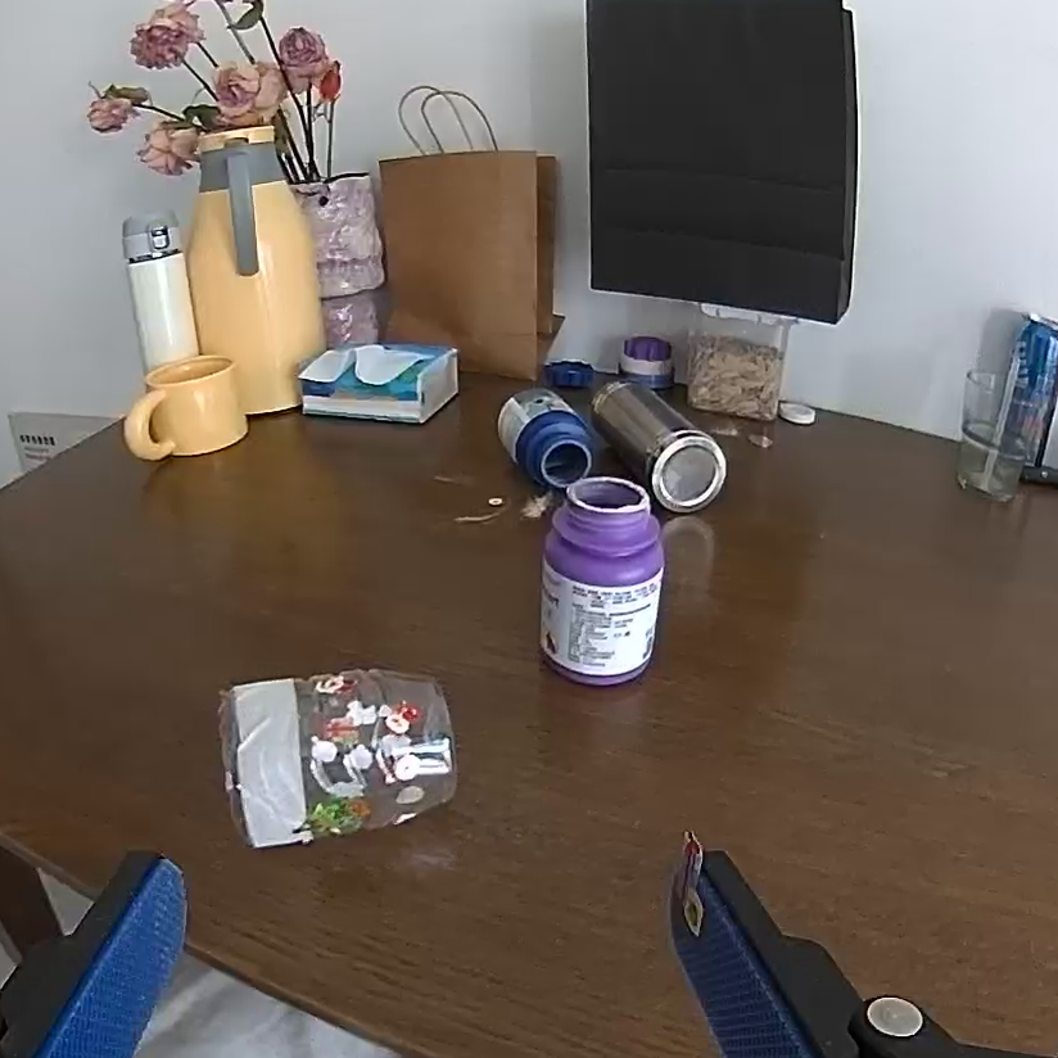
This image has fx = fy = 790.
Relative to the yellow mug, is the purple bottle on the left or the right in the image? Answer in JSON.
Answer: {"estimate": "right"}
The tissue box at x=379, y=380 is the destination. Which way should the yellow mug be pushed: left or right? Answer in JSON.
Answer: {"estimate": "right"}
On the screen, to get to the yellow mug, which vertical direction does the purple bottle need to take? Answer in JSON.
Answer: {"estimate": "up"}
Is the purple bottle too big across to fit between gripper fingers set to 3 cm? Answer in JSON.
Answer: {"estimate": true}
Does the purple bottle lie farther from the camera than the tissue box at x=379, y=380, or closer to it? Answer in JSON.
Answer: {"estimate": "closer"}
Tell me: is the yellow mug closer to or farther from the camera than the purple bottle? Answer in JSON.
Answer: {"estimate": "farther"}
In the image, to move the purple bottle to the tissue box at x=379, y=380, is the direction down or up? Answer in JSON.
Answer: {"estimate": "up"}
